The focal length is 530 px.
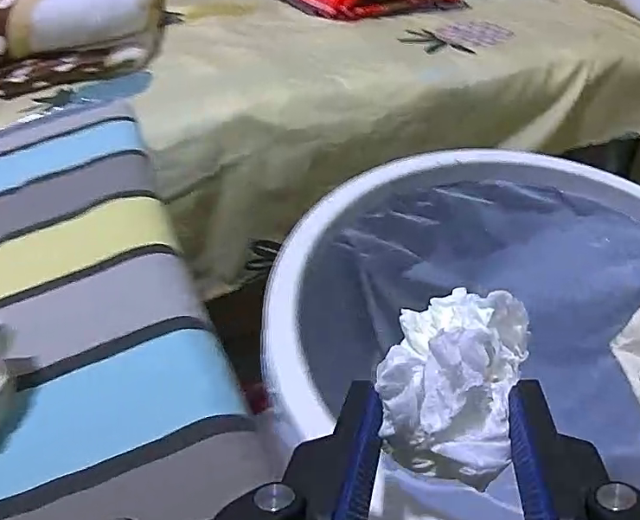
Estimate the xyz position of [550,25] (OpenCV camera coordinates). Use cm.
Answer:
(36.7, -39.8, 77.1)

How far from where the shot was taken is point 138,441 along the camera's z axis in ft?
0.57

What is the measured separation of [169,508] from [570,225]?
10.53 inches

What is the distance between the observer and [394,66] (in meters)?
0.61

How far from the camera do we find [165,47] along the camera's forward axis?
677 millimetres

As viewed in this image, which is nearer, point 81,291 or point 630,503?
point 630,503

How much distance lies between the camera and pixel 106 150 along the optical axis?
0.32 meters

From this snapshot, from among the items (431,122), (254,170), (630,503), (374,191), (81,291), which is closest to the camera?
(630,503)

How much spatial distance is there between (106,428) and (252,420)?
0.180 feet

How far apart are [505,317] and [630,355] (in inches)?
3.49

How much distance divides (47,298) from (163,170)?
0.29 m

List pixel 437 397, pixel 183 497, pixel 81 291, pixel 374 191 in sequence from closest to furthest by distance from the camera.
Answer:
1. pixel 437 397
2. pixel 183 497
3. pixel 81 291
4. pixel 374 191

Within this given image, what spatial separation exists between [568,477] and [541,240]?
25.6cm

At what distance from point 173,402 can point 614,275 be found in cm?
25.1

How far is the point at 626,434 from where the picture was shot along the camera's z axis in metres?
0.27

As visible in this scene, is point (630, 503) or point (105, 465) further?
point (105, 465)

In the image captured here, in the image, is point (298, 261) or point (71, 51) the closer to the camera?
point (298, 261)

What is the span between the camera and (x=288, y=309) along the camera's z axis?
0.686 feet

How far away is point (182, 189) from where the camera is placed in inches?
20.34

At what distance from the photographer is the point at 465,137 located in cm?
63.7

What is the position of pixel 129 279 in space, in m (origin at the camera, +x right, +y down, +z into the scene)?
(-0.088, 0.009, 0.234)

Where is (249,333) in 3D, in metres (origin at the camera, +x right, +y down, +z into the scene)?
(-0.087, 0.087, 0.639)

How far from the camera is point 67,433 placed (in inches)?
6.88
